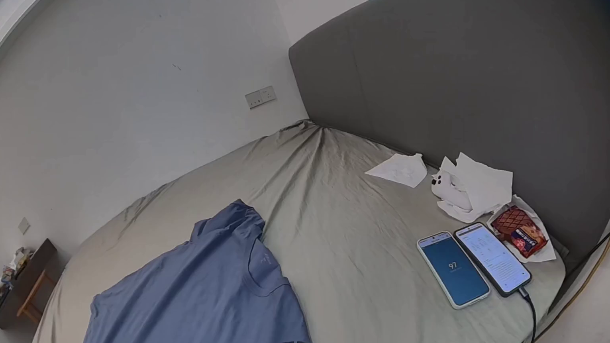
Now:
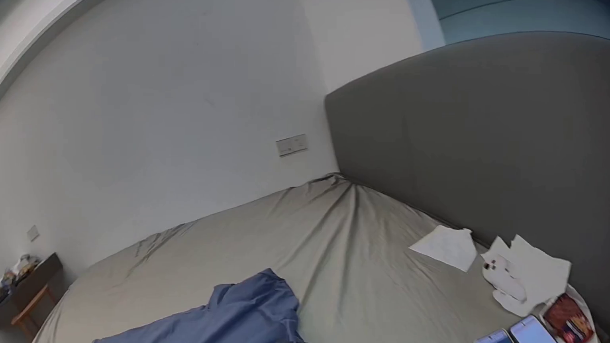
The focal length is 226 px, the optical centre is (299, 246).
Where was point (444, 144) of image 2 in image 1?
[390, 79]
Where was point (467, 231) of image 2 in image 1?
[419, 155]
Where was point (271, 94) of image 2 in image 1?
[237, 52]
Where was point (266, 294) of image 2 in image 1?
[238, 220]
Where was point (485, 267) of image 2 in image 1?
[433, 183]
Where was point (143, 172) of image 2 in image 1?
[121, 142]
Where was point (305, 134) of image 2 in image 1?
[272, 85]
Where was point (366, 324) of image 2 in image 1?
[320, 232]
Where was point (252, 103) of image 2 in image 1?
[219, 62]
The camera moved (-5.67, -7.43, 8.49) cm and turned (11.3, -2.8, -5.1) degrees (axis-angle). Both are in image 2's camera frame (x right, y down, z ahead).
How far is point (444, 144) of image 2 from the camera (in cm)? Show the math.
Same point in image 1: (390, 79)
Lens distortion: too large to triangulate
Depth ≈ 46.5 cm
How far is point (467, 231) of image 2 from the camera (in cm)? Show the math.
Same point in image 1: (419, 155)
Lens distortion: too large to triangulate
Depth ≈ 48.3 cm
